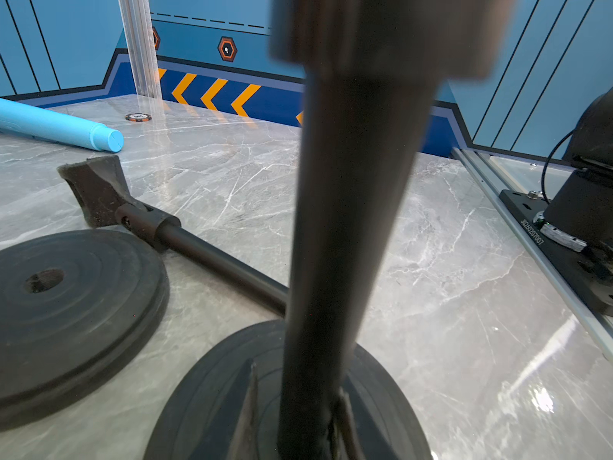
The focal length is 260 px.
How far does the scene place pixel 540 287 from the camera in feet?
0.739

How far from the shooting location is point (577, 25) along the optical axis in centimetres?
42.2

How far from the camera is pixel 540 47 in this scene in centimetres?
44.5

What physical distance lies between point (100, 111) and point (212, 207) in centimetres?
37.3

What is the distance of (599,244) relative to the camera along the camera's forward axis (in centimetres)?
25.7

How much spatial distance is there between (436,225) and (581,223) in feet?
0.406

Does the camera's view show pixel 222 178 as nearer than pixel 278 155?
Yes

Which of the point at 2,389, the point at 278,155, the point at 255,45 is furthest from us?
the point at 255,45

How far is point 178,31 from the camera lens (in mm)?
565

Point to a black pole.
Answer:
(351, 239)

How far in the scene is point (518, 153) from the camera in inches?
21.00

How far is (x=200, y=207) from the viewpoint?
24.4cm

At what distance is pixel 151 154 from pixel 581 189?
46.7 centimetres

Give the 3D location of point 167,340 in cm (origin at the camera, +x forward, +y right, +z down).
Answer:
(13.9, -7.7, 5.7)

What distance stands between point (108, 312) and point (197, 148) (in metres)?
0.283

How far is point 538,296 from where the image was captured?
8.49 inches

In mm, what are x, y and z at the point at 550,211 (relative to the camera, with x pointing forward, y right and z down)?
(280, 253, -19)

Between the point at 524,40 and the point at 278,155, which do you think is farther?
the point at 524,40
